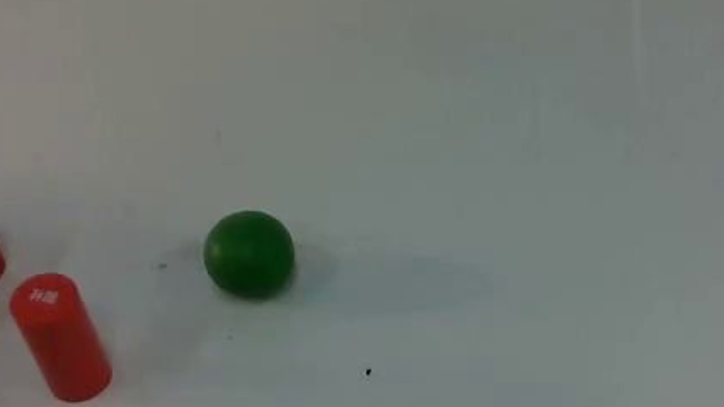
At its longest, the red cylinder measures roughly six centimetres.
The distance separating the green ball at (247, 246) and the red cylinder at (48, 309) is roughly ten centimetres.
From the look of it, the green ball is fifty centimetres from the camera.
